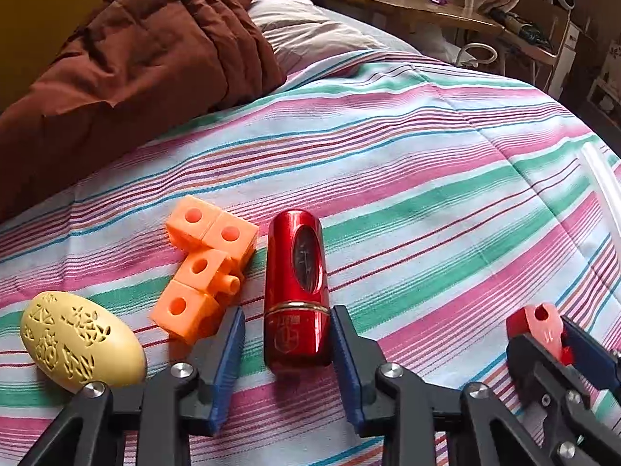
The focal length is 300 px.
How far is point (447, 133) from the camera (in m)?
0.20
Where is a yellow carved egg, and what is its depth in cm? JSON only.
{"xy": [82, 342], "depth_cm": 9.2}
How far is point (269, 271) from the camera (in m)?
0.12
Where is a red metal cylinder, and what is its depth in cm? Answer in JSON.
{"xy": [296, 290], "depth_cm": 11.0}
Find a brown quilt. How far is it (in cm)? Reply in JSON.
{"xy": [109, 56], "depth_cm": 18.7}
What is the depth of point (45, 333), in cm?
9.2
